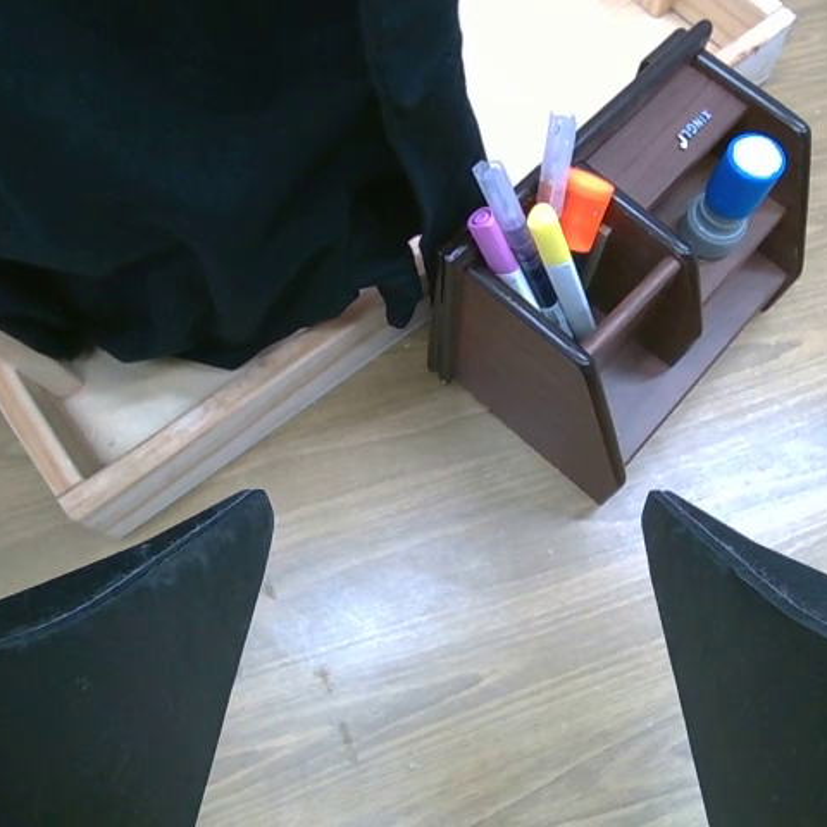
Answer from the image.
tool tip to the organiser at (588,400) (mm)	172
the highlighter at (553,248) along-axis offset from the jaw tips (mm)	167
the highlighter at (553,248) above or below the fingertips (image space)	above
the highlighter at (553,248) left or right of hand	right
